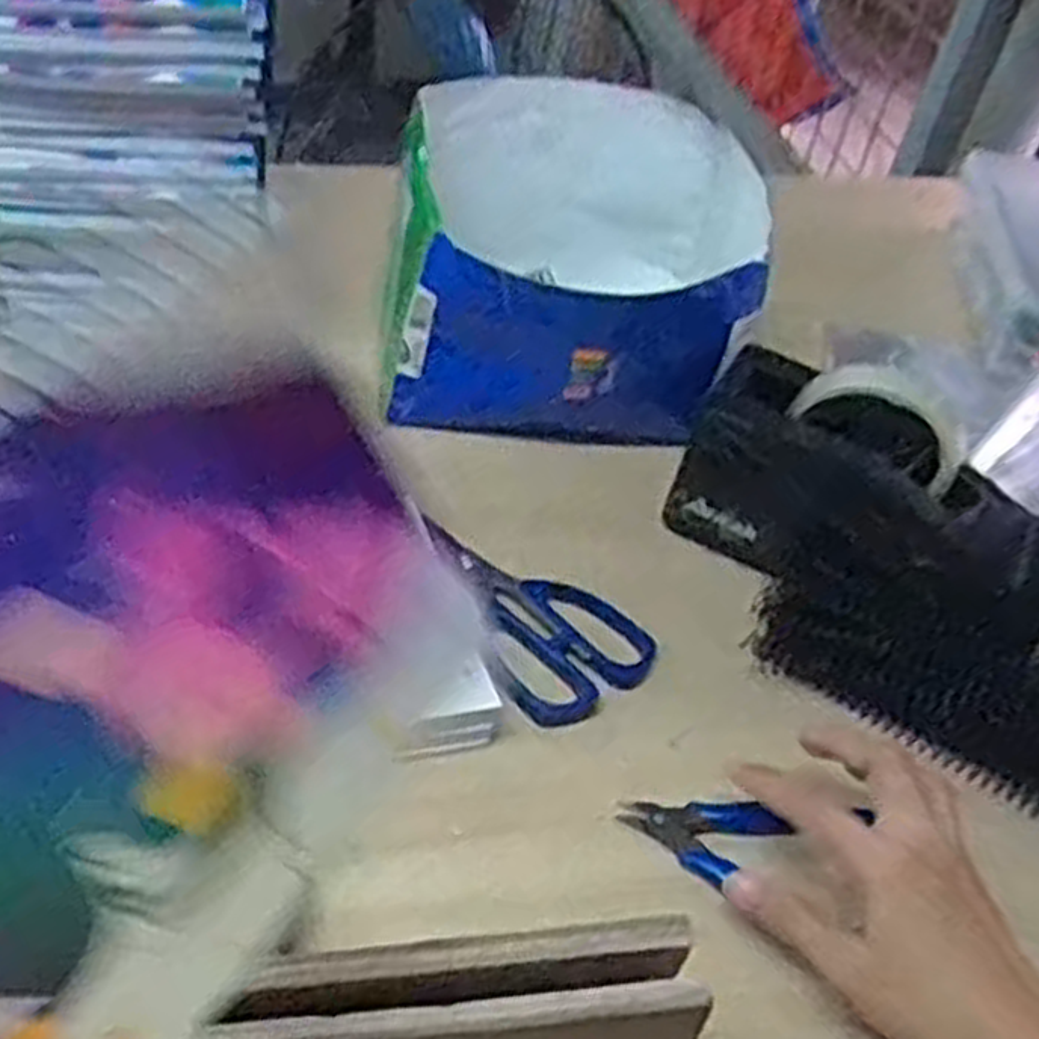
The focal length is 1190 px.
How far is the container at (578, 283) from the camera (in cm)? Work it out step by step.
Edge pixels: (390, 263), (770, 263)
Physical size ≈ 23.5 cm
Apparent size = 770 - 390 = 380 px
Distance from the camera = focal length × physical size / apparent size = 1190 × 23.5 / 380 = 73.6 cm
